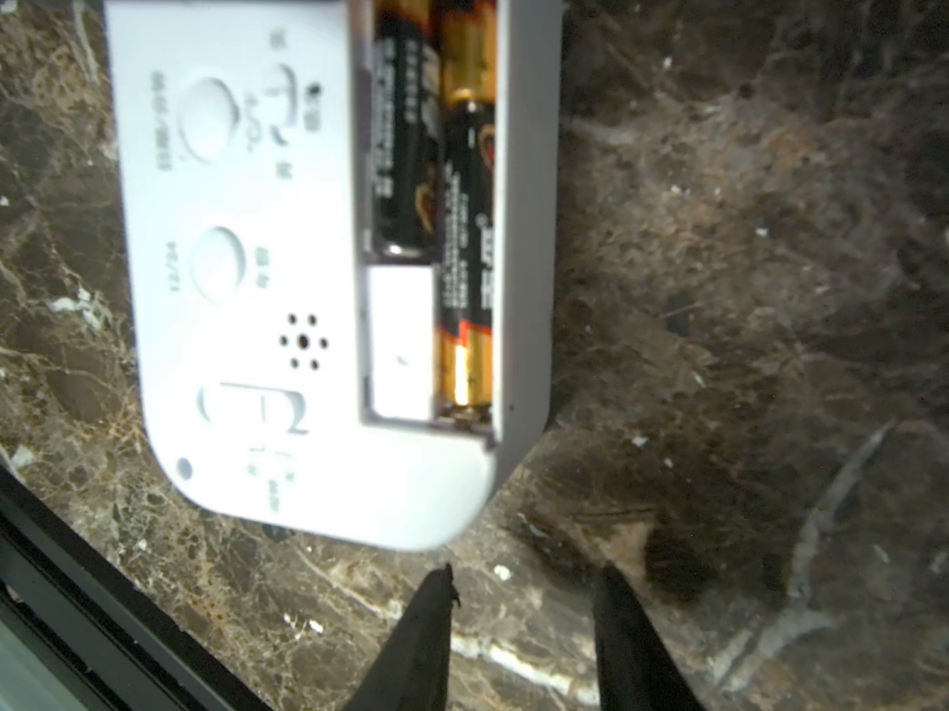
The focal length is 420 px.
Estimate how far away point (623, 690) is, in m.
0.068
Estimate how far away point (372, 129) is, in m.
0.066
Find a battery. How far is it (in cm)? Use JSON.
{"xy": [406, 119], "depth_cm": 6.3}
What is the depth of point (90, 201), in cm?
14.4
